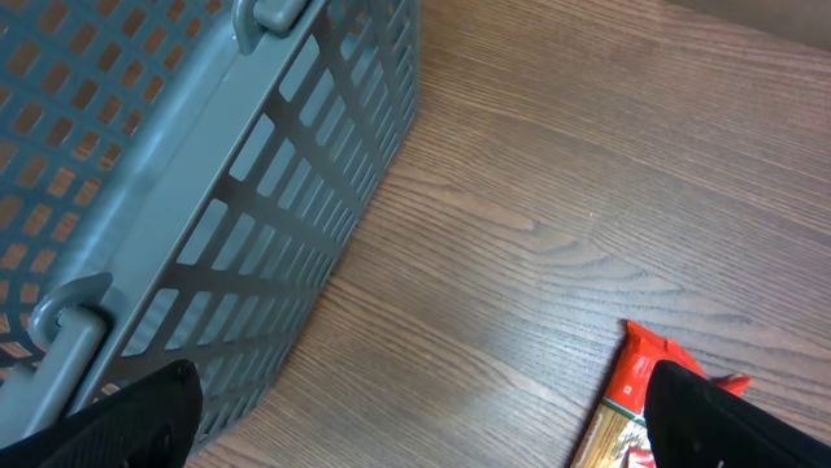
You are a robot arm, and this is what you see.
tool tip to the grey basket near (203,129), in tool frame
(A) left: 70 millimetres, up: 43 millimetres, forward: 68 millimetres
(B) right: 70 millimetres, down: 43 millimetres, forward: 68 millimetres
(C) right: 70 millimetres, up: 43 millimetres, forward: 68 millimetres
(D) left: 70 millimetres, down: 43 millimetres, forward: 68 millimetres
(A) left: 70 millimetres, up: 43 millimetres, forward: 68 millimetres
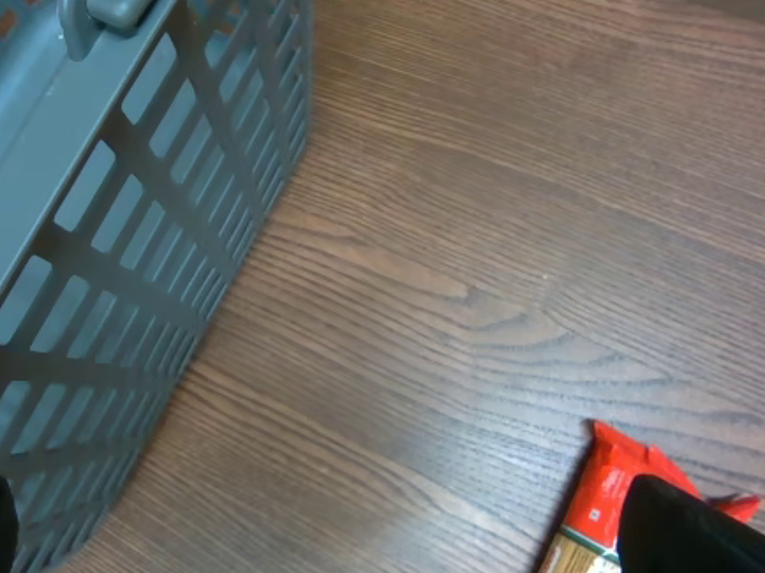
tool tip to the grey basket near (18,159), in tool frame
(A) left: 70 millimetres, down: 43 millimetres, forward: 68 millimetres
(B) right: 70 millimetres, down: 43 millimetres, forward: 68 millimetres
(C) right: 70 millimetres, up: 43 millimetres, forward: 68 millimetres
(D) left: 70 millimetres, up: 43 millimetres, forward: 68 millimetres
(D) left: 70 millimetres, up: 43 millimetres, forward: 68 millimetres
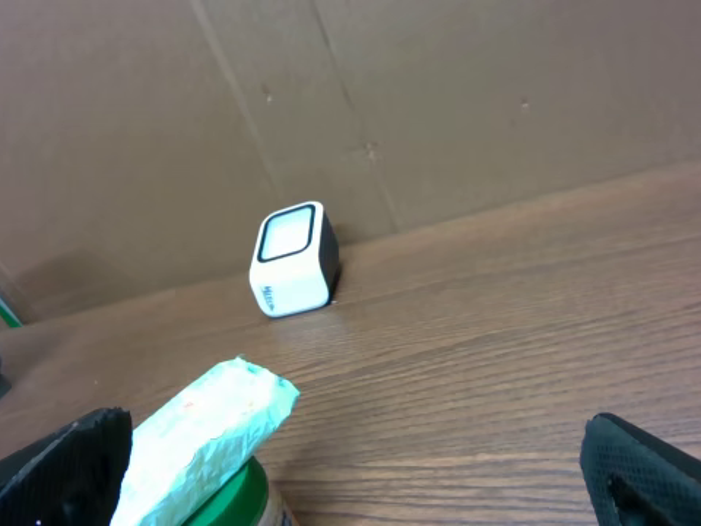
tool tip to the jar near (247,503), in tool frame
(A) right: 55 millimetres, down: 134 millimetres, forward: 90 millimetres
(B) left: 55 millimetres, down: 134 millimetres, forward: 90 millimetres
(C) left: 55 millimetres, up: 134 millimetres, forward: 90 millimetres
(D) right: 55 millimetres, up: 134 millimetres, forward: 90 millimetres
(B) left: 55 millimetres, down: 134 millimetres, forward: 90 millimetres
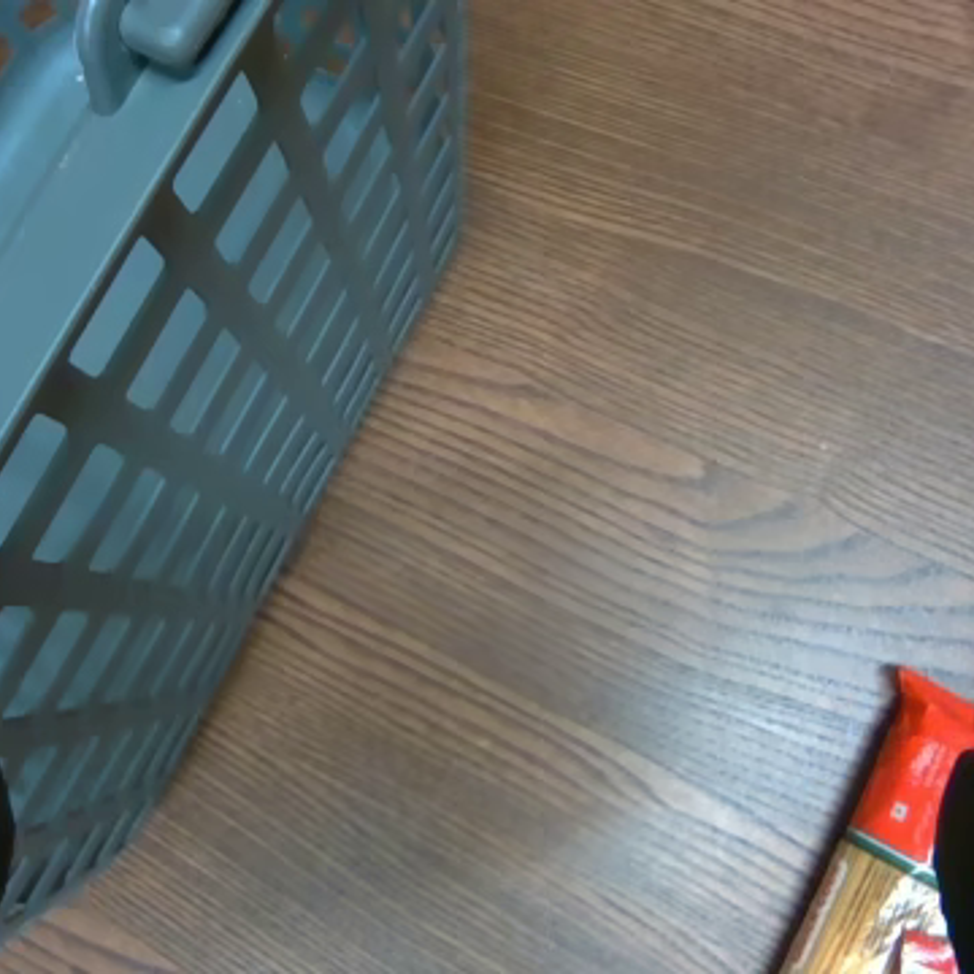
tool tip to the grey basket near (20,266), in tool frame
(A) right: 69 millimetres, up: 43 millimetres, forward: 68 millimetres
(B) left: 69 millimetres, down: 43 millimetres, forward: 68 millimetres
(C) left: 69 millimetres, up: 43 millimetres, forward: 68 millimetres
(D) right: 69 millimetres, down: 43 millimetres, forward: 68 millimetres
(C) left: 69 millimetres, up: 43 millimetres, forward: 68 millimetres
